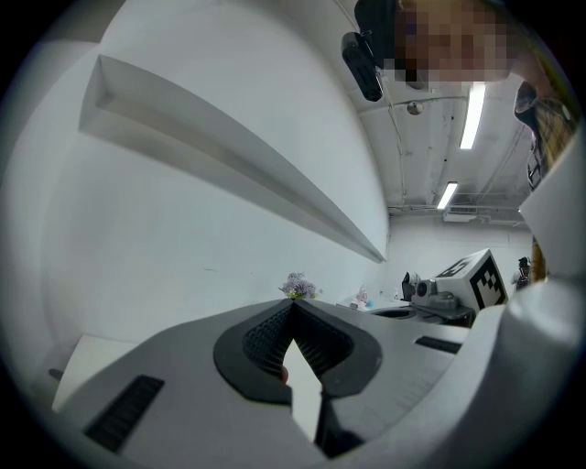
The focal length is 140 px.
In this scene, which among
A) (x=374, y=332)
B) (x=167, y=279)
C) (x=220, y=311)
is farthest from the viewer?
(x=220, y=311)

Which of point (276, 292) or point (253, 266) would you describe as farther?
point (276, 292)

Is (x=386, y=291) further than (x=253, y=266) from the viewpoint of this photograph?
Yes

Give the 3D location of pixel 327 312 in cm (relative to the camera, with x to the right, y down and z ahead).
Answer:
(2.4, 5.5, 8.6)

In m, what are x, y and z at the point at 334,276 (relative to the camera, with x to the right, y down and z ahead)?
(0.369, 0.384, 1.157)

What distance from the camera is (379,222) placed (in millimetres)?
2201

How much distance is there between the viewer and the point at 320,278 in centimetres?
97.6

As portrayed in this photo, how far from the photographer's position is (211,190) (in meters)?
0.42

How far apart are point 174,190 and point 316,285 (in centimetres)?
94.3

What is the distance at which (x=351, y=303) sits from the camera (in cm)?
123.1

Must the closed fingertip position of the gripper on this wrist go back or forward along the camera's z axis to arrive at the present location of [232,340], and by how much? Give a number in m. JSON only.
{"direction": "back", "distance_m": 0.058}

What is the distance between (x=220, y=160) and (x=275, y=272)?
52.9 cm

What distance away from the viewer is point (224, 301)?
0.46 metres

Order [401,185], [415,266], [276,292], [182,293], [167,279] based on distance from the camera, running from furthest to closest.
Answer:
1. [415,266]
2. [401,185]
3. [276,292]
4. [182,293]
5. [167,279]

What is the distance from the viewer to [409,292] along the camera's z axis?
187.0 cm

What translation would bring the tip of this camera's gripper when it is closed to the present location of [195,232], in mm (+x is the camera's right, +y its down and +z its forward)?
(-317, -55, 277)

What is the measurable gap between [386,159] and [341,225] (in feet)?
6.84

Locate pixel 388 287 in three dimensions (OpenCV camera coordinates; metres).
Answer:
(2.995, 1.705, 3.644)

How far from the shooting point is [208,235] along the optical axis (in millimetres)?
419

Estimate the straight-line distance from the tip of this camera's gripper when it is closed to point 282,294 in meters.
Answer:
0.64

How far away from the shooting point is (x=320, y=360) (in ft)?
0.24

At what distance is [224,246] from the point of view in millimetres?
463

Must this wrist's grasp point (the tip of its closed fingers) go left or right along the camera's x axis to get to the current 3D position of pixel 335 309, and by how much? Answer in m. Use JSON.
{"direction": "right", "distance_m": 0.024}

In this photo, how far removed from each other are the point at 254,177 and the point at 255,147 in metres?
0.14

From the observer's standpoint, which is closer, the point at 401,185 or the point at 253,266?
the point at 253,266

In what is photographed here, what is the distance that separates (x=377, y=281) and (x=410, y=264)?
1.41 meters

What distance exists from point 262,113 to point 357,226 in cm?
104.6
